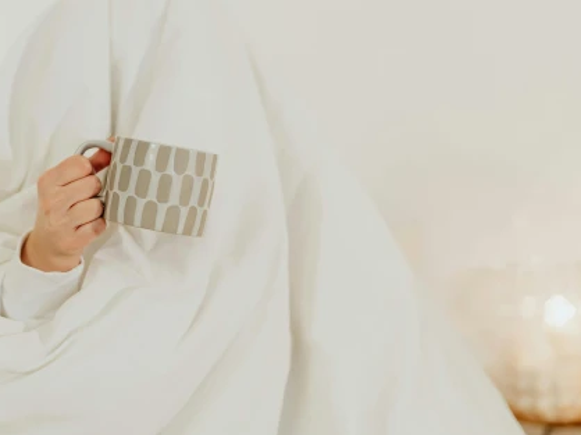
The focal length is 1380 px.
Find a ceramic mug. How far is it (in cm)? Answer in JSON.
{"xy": [157, 185], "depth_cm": 117.8}
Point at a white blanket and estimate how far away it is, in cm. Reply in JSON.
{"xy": [138, 334], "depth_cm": 120.5}
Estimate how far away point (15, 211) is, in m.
1.383
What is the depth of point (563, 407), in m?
2.093
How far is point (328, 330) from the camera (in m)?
1.243
